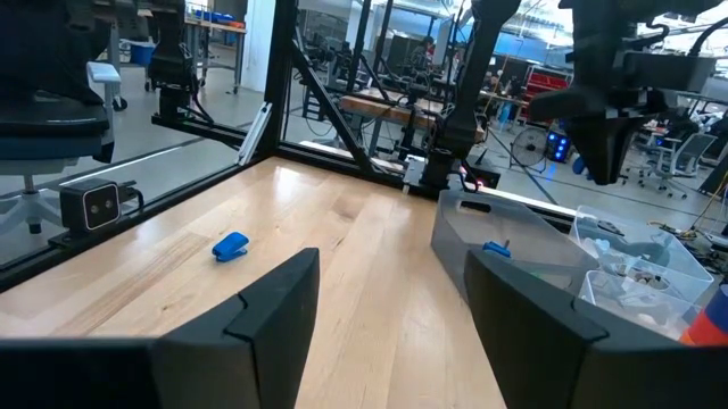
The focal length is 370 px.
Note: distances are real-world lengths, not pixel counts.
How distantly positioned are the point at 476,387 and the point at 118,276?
1.126ft

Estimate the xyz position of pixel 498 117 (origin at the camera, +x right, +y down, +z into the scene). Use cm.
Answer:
(149.7, -98.8, 411.7)

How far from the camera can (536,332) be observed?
69 millimetres

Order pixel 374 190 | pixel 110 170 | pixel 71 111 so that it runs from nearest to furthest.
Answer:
pixel 374 190 → pixel 71 111 → pixel 110 170

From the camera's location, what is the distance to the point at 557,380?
0.063m

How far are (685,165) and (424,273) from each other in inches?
200.79

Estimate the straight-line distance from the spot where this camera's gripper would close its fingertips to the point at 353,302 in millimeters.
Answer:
291

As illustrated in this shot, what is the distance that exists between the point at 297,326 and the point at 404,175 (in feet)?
2.326

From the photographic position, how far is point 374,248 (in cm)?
50.8

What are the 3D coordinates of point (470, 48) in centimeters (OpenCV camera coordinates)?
(18.3, -27.5, 63.9)

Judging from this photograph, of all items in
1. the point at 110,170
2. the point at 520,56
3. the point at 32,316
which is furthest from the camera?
the point at 520,56

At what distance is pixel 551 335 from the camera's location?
6.5 cm

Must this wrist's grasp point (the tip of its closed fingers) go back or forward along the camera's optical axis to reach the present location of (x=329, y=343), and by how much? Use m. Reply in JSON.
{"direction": "forward", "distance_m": 0.218}

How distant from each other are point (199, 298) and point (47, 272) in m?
0.137

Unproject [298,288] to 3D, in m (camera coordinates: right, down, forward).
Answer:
(-0.015, 0.019, 0.083)

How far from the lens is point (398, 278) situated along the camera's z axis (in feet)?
1.479

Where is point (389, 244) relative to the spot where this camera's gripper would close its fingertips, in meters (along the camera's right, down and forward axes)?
(0.024, 0.037, 0.419)

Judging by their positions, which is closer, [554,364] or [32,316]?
[554,364]

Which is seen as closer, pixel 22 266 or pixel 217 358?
pixel 217 358

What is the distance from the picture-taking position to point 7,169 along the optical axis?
4.263 ft

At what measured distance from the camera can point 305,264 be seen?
93 millimetres

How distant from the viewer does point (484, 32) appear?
623 millimetres

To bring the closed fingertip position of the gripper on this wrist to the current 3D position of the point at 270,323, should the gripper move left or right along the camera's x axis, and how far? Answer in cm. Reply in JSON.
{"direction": "left", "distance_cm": 2.8}

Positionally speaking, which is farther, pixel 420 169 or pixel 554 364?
pixel 420 169

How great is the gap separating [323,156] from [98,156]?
1.320 m

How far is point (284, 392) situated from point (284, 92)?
2.449 feet

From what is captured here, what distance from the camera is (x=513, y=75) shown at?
3859 millimetres
